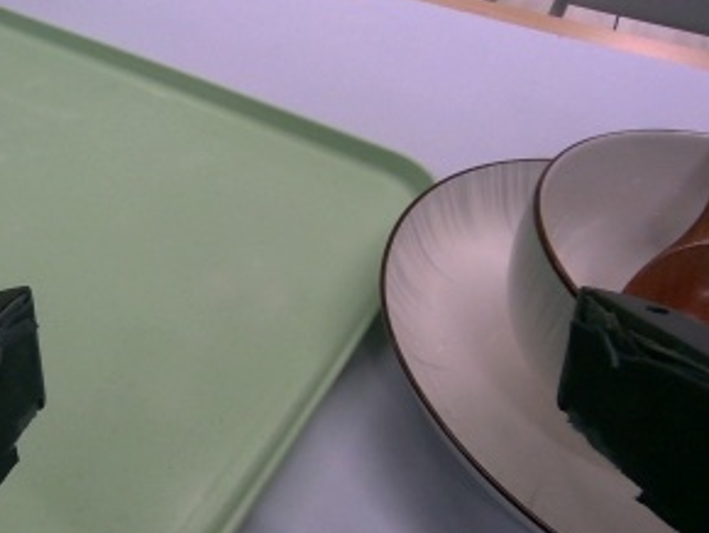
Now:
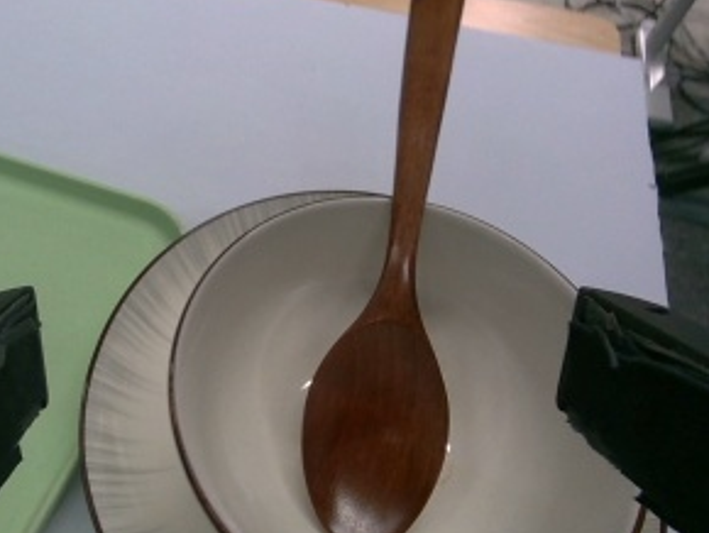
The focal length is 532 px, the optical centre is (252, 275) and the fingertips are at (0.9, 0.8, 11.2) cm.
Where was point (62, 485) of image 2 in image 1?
[348, 355]
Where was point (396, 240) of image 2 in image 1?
out of view
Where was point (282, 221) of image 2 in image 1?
[599, 144]
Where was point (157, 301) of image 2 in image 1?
[428, 229]
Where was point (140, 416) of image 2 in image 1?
[417, 322]
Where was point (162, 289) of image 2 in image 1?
[432, 218]
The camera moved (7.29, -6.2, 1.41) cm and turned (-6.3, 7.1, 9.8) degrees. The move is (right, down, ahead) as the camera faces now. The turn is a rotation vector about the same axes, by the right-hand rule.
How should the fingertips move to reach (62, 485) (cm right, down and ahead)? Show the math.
Match in image 1: (348, 355)
Lens distortion: small
Corrected for the turn = (348, 355) rotated by (6.3, -7.1, -9.8) degrees = (288, 284)
Shift in x = 288 − 62 = 226 px
Pixels from centre = 288 − 252 = 36 px
Depth = (focal length × move right − pixels from centre × move ahead) ÷ shift = (532 × 7.29 − 36 × 1.41) ÷ 226 = (3878.28 − 50.76) ÷ 226 = 3827.52 ÷ 226 = 16.9 cm
Right of the camera = (x − centre x) × depth ÷ focal length = (62 − 252) × 16.9 ÷ 532 = -6.0 cm
Down from the camera = (y − centre y) × depth ÷ focal length = (485 − 275) × 16.9 ÷ 532 = 6.7 cm
From the fingertips = (right, down, depth) − fingertips = (-6.0, 6.7, 16.9) − (0.9, 0.8, 11.2) = (-6.9, 5.9, 5.7) cm
Would the fingertips close on that exact spot? no
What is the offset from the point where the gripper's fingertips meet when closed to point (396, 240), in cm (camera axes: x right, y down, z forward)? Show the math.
Match in image 1: out of view, so can't triangulate
Depth ≈ 15.5 cm
Right of the camera = (x − centre x) × depth ÷ focal length = (396 − 252) × 15.5 ÷ 532 = 4.2 cm
Down from the camera = (y − centre y) × depth ÷ focal length = (240 − 275) × 15.5 ÷ 532 = -1.0 cm
From the fingertips = (right, down, depth) − fingertips = (4.2, -1.0, 15.5) − (0.9, 0.8, 11.2) = (3.3, -1.8, 4.3) cm
Would the fingertips close on that exact spot? no
